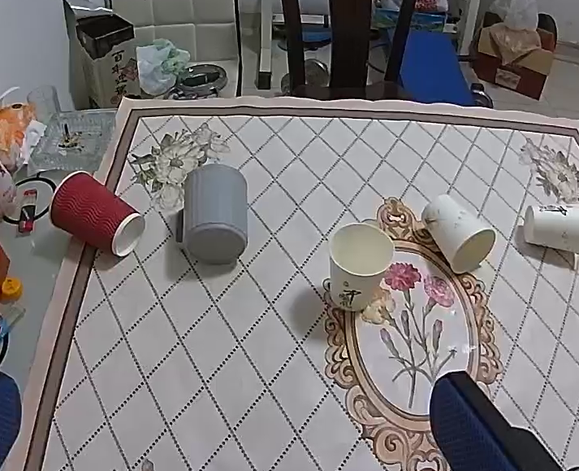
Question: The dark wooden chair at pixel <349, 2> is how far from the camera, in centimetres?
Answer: 129.0 centimetres

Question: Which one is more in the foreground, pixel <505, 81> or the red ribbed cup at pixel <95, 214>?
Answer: The red ribbed cup at pixel <95, 214>

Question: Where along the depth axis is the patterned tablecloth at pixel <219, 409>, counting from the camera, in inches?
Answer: 19.8 inches

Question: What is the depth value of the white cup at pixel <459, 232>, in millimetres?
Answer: 593 millimetres

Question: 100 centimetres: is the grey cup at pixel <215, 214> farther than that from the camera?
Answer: No

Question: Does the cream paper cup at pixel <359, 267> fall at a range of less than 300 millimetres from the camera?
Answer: No

